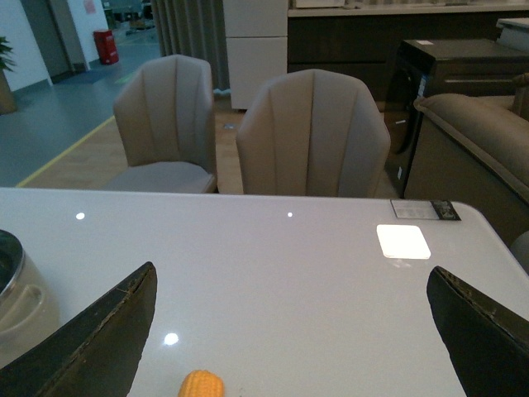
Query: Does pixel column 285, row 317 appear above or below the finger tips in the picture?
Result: below
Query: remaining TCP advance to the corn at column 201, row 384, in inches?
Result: 5in
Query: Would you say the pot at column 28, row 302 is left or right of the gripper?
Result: left
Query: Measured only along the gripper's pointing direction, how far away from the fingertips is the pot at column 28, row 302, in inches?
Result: 8in
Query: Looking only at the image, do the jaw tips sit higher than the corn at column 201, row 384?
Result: yes
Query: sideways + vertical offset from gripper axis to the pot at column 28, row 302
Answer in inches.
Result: left 11in; down 9in
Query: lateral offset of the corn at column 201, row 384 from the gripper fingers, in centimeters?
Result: left 8cm
